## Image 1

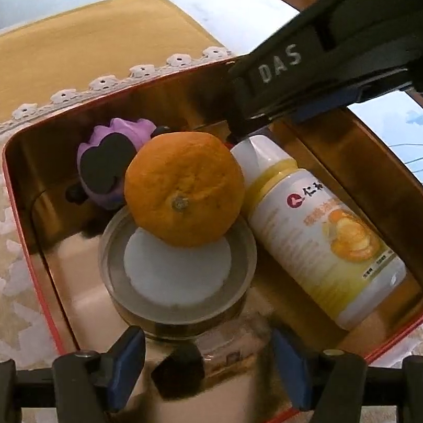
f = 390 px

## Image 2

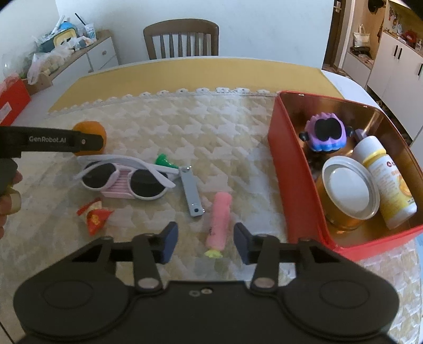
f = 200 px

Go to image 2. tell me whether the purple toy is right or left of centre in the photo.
right
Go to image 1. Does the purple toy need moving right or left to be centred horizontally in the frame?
right
